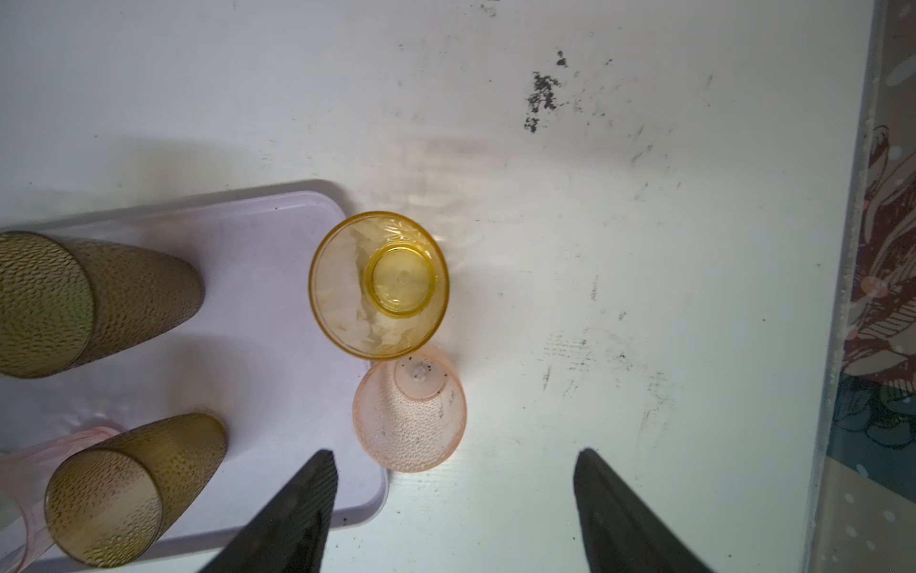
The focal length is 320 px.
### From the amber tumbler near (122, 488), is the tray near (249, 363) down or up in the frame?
up

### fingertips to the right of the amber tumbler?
yes

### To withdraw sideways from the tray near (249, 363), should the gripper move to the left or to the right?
right

